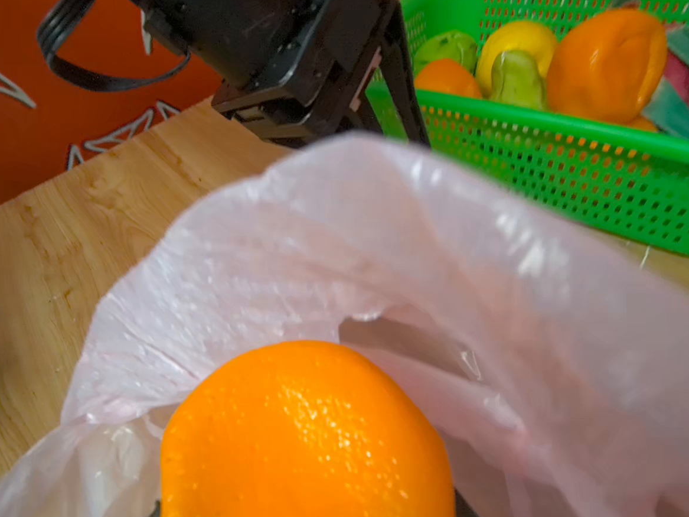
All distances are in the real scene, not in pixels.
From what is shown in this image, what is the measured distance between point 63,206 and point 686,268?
1.944ft

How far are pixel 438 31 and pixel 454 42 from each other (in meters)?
0.074

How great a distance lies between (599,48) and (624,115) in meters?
0.053

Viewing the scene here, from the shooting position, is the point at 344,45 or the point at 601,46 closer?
the point at 344,45

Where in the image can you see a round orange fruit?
(304, 474)

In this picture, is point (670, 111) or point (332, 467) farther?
point (670, 111)

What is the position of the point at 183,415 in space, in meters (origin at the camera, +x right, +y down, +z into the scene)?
(-0.035, 0.032, 0.083)

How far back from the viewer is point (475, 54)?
444 mm

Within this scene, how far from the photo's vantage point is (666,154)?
0.249 metres

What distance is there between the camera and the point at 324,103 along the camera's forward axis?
170 mm

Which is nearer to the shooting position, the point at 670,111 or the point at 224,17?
the point at 224,17

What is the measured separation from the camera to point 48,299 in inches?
13.61

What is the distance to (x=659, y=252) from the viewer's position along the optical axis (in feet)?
1.057

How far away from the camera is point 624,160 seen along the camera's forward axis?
0.921ft

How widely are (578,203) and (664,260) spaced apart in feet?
0.231

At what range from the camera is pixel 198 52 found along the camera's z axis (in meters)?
0.169

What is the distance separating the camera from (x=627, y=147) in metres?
0.258

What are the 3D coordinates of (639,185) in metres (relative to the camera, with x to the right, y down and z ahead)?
(0.197, -0.045, 0.288)
